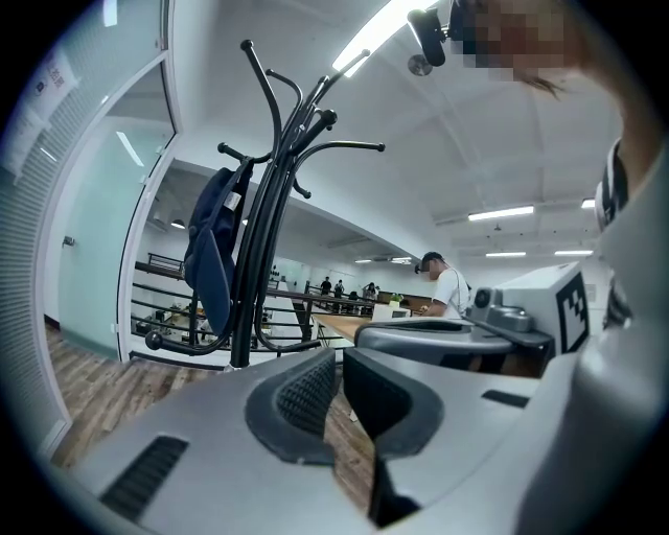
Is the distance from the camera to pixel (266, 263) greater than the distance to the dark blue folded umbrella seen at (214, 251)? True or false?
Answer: true
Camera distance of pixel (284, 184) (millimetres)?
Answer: about 254 millimetres
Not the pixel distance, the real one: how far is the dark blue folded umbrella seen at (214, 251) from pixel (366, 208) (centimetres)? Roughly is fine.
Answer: about 270 centimetres
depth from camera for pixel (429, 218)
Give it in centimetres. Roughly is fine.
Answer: about 380 centimetres
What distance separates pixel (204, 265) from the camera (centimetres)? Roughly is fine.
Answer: about 17 centimetres
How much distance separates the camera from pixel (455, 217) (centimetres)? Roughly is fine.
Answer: about 345 centimetres
